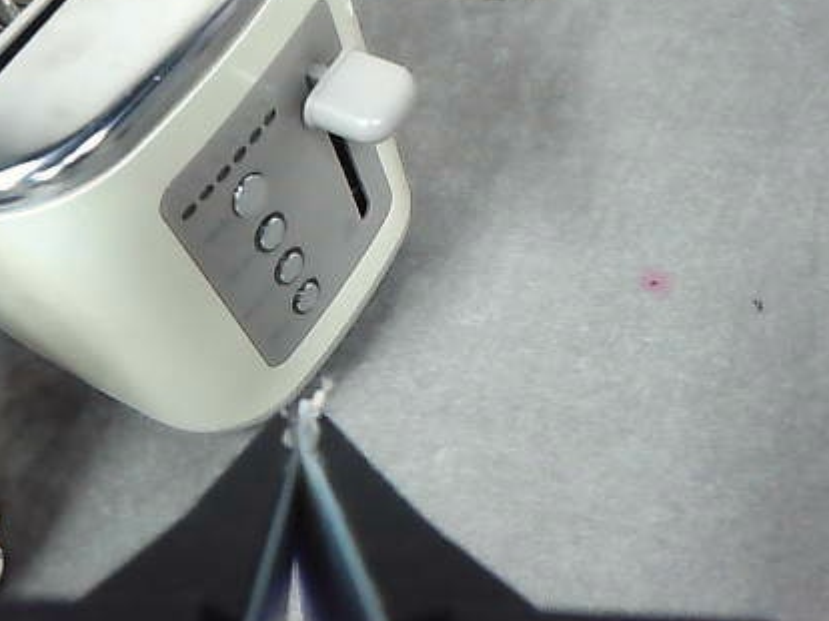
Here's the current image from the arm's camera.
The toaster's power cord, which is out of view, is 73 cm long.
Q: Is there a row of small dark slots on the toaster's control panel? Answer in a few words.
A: Yes, there is.
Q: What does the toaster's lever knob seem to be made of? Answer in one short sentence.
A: It seems to be made of plastic.
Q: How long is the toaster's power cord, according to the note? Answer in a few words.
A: 73 cm
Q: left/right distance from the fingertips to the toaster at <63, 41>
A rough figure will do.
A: 7 cm to the left.
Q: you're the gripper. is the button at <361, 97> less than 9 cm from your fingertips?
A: No.
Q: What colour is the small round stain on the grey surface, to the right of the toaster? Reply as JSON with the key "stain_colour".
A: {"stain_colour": "pink"}
